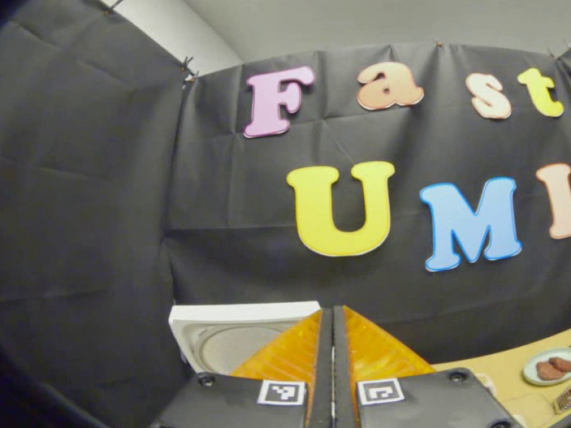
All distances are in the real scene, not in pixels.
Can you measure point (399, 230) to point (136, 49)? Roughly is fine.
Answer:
Approximately 135 cm
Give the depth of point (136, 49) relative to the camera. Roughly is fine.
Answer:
Approximately 77 cm
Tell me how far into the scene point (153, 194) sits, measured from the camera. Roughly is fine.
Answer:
Approximately 93 cm
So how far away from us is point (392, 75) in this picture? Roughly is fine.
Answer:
Approximately 82 cm
